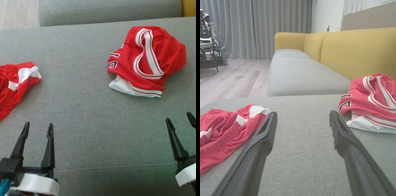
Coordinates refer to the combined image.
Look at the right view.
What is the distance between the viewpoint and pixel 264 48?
12.021 feet

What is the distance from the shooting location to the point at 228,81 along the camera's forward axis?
1.87 m

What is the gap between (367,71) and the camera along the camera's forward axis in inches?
31.09

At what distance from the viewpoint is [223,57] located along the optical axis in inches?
109.54

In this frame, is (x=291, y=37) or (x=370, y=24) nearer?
(x=370, y=24)

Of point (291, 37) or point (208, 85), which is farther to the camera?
point (291, 37)

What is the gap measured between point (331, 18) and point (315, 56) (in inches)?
31.20

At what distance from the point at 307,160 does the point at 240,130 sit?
0.503 ft

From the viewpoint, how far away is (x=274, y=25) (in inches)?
137.43

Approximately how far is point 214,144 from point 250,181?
23.6 cm

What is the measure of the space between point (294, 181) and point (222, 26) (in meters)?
4.11

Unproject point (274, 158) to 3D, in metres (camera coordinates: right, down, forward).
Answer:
(-0.046, 0.119, 0.259)

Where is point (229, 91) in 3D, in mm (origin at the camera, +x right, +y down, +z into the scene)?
(-768, -71, 1525)

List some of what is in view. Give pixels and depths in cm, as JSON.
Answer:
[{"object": "yellow backrest", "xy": [373, 49], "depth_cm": 75.3}]

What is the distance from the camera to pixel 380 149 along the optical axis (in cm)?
28.1

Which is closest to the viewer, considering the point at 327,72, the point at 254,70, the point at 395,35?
the point at 395,35

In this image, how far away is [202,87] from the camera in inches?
64.87

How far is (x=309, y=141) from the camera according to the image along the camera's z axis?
29.6 cm
